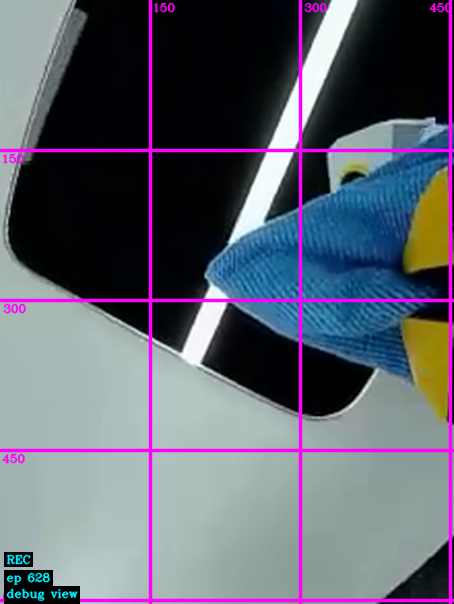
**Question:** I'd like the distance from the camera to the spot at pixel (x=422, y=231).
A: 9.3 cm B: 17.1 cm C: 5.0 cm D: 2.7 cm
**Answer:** A

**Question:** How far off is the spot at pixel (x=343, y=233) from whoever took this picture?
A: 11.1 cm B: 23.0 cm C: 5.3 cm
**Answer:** A

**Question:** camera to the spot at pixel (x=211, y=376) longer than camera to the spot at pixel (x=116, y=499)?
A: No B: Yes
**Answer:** A

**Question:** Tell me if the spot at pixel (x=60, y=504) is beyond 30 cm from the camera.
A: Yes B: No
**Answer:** B

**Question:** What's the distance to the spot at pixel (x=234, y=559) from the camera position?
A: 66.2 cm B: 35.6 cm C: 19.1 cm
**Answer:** C

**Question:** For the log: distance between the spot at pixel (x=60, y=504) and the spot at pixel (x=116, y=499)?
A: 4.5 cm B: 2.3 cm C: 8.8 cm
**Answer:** A

